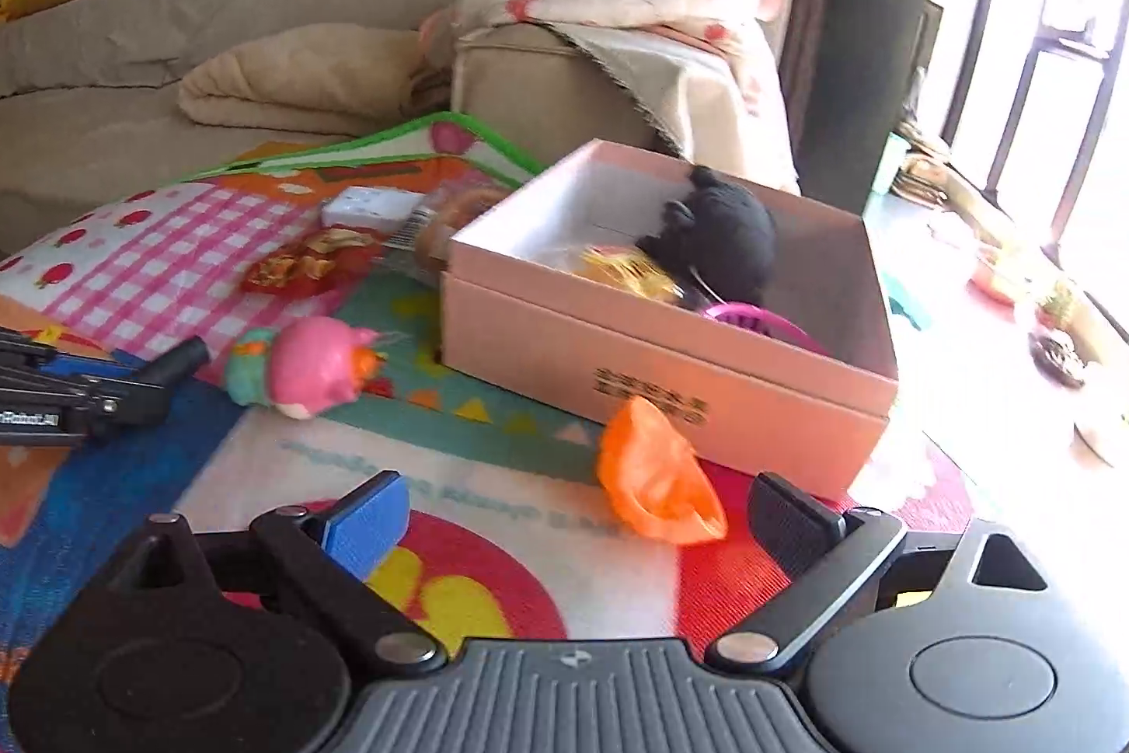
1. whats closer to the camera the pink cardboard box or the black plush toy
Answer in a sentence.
Out of the pink cardboard box and the black plush toy, closest to the camera is the pink cardboard box.
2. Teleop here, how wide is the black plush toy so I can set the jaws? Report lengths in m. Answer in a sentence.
Edge to edge, the black plush toy spans 0.071 m.
